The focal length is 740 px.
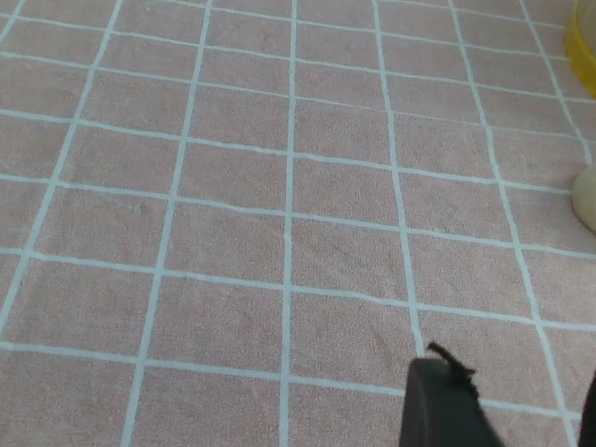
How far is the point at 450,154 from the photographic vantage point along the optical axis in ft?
1.227

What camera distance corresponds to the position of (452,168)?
366 mm

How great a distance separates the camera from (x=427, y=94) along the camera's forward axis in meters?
0.411

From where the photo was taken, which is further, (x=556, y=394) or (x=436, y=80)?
(x=436, y=80)

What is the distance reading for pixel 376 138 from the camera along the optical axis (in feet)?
1.219

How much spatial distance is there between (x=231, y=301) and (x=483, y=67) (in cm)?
24.5

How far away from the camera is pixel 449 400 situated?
0.102 meters

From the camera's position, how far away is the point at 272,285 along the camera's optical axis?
0.945 feet

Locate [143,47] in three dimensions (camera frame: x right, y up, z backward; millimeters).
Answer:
(-82, 94, -390)

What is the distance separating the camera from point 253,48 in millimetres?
410

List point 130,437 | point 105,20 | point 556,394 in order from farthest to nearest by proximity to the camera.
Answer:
1. point 105,20
2. point 556,394
3. point 130,437

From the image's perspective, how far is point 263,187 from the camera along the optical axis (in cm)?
32.8

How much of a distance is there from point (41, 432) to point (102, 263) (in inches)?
2.87

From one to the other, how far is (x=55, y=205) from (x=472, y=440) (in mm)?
234

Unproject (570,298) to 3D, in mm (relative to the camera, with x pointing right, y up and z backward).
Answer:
(112, -31, -318)

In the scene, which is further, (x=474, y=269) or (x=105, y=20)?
(x=105, y=20)

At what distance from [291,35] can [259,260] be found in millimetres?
181

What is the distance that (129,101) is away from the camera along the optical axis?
0.351m

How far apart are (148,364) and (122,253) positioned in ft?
0.172

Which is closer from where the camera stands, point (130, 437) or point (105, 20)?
point (130, 437)

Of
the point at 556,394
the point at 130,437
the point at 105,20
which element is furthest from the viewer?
the point at 105,20

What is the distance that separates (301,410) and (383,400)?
0.030 metres

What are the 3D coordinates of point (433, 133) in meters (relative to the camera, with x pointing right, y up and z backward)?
(0.068, 0.046, -0.384)
